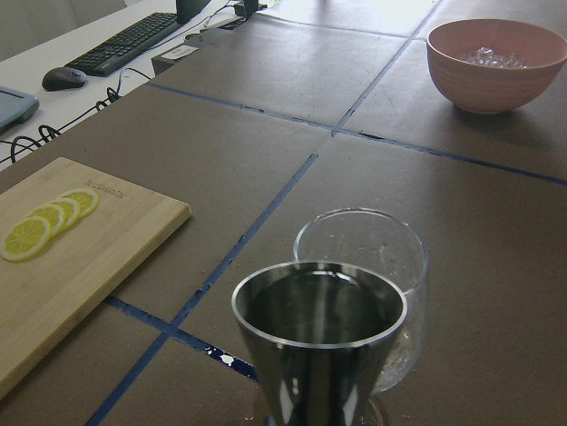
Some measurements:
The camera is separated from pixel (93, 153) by 25 inches.
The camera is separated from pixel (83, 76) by 42 inches.
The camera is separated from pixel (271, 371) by 7 inches.
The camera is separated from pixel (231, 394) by 14 inches.
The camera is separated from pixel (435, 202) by 20 inches.
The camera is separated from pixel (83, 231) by 19 inches.
